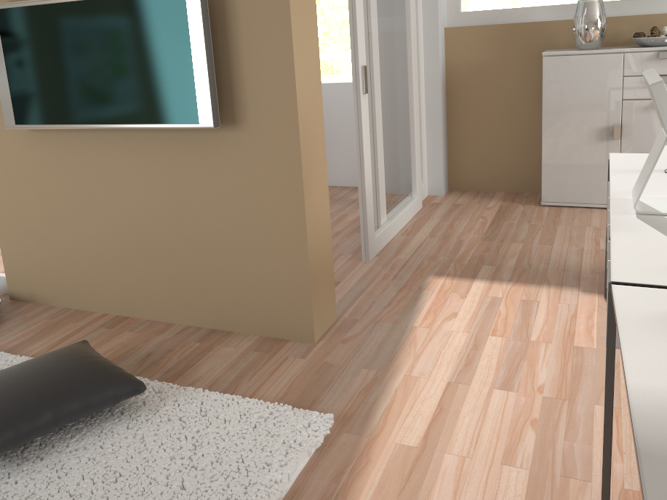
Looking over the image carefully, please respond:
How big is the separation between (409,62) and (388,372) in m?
2.50

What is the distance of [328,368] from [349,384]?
15 cm

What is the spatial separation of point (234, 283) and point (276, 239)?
32 cm

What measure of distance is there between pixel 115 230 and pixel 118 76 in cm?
79

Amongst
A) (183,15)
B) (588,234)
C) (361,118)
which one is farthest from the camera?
(588,234)

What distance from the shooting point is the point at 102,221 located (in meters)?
3.11

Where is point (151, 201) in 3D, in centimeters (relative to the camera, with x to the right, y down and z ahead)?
(-84, -22, 296)

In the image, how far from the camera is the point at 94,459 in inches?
84.4

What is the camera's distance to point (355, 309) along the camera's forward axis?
3.16m

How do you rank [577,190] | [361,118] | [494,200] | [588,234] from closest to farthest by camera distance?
[361,118] → [588,234] → [577,190] → [494,200]

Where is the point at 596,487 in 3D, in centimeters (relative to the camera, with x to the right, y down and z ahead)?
(75, 67, 193)

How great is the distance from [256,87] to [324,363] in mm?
1162

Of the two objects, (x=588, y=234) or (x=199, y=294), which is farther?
(x=588, y=234)

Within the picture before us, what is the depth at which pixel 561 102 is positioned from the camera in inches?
171

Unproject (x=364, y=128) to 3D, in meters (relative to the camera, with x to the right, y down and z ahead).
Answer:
(0.17, -0.68, 3.53)

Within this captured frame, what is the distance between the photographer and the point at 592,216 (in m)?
4.34

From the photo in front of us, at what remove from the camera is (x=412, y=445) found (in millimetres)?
2152

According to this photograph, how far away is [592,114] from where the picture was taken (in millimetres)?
4285

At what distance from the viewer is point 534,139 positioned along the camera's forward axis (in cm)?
485

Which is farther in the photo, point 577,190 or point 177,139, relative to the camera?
point 577,190

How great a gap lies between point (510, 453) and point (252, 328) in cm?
130

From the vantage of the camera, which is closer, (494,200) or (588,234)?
(588,234)

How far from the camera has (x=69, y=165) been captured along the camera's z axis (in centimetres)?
308
